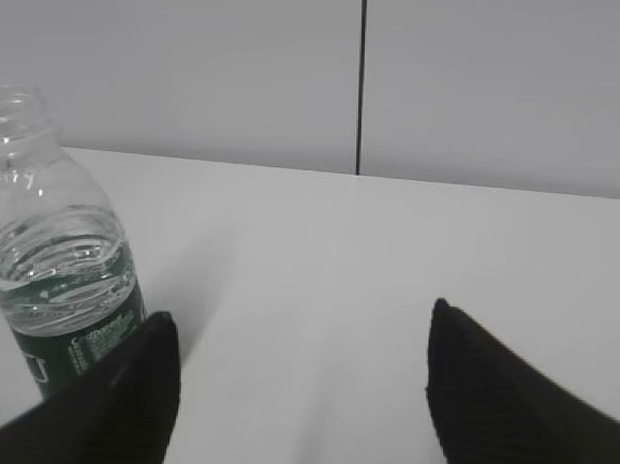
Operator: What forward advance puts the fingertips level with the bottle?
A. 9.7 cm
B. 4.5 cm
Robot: A
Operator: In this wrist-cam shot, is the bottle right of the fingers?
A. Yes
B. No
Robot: B
